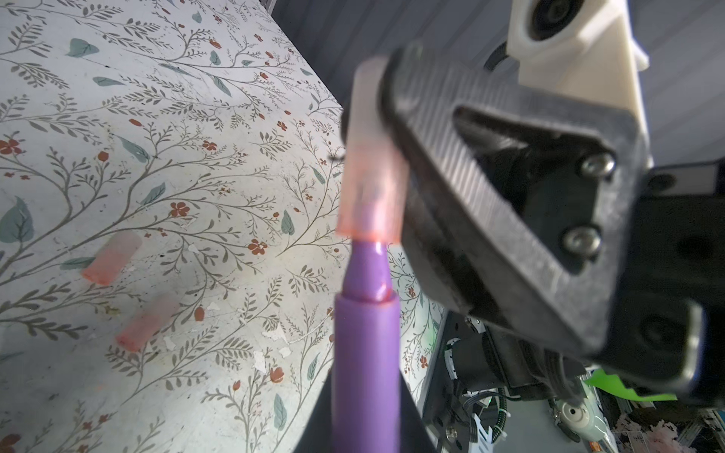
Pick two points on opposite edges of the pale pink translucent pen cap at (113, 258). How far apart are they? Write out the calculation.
True span ≈ 2.0 cm
Edge pixels: (101, 248), (123, 266)
Apparent span = √((123 - 101)² + (266 - 248)²) = 28 px
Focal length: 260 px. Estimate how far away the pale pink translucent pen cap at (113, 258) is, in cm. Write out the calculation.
Distance = focal length × true span / apparent span = 260 × 2.0 / 28 = 18.6 cm
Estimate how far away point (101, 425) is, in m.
0.148
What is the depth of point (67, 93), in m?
0.222
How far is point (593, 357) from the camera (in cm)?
6.7
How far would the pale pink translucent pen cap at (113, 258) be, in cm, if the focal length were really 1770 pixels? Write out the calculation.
Distance = focal length × true span / apparent span = 1770 × 2.0 / 28 = 126.4 cm
